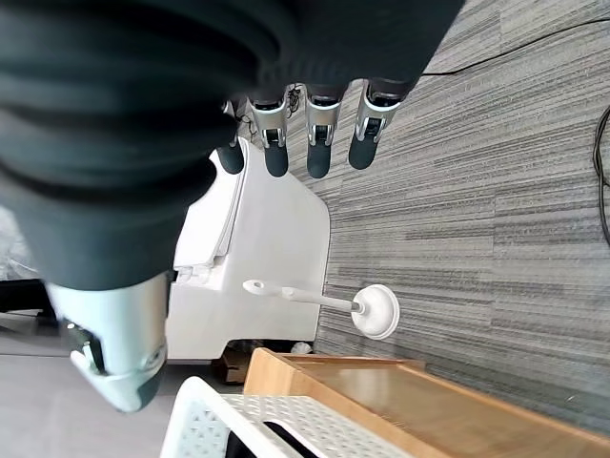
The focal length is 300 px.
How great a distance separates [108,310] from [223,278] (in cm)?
64.2

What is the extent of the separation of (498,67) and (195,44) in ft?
2.908

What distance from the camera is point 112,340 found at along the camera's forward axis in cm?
6.7

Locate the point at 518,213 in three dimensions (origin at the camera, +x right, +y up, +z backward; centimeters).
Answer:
(44.3, 5.8, -59.0)

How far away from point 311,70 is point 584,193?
0.675 m

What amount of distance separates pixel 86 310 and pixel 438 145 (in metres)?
0.849

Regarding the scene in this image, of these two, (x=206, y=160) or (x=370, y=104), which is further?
(x=370, y=104)

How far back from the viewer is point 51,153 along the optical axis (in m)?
0.042

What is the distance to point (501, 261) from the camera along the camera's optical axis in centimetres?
59.1

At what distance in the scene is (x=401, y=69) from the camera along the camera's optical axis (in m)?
0.073

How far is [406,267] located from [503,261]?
0.203 metres

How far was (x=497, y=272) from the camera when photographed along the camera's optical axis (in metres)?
0.593

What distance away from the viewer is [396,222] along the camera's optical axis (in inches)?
31.38

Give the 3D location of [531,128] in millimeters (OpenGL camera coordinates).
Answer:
(481, 230, -604)

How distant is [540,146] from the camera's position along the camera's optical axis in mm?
584

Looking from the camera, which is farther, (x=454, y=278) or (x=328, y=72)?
(x=454, y=278)

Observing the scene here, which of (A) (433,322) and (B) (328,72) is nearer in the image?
(B) (328,72)

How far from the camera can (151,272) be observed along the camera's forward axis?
0.062m

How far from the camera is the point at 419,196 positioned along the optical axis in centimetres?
76.3

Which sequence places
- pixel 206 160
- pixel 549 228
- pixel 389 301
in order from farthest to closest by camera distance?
pixel 389 301 → pixel 549 228 → pixel 206 160

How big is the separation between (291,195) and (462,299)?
1.601ft

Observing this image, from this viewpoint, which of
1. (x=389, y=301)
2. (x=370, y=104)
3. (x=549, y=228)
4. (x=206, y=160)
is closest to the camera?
(x=206, y=160)

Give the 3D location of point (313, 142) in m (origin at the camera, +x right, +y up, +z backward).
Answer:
(0.013, 0.058, -0.175)
